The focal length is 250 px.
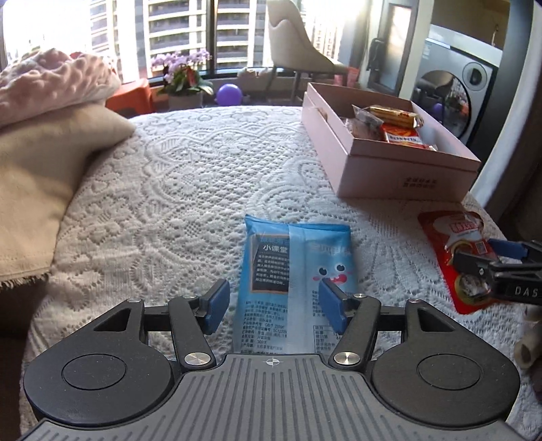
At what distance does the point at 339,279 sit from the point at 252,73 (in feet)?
6.666

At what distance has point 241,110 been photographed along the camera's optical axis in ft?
1.304

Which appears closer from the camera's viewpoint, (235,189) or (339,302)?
(339,302)

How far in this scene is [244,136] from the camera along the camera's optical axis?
1.092 ft

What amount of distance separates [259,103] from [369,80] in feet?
3.509

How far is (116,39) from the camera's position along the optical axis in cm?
141.9

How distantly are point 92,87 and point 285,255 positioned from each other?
0.265 metres

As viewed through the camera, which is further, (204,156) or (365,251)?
(204,156)

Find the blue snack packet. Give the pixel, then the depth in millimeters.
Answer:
(298, 271), 172 millimeters

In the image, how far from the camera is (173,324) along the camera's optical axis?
77 millimetres

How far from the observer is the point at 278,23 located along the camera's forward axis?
1236mm

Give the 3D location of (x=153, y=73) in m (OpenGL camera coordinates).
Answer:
(-0.965, 1.233, -1.652)

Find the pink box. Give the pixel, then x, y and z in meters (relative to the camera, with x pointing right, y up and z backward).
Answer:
(399,169), at (0.132, 0.056, -0.232)

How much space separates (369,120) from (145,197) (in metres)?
0.291

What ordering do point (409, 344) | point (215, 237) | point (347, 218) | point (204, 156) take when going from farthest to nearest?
point (204, 156)
point (347, 218)
point (215, 237)
point (409, 344)

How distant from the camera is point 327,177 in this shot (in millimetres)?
280

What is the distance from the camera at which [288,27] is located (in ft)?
3.960

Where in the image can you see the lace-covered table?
(189,190)

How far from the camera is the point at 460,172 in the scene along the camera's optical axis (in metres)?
0.239

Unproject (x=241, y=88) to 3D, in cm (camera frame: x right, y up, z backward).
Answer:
(-24.3, 109.2, -182.8)
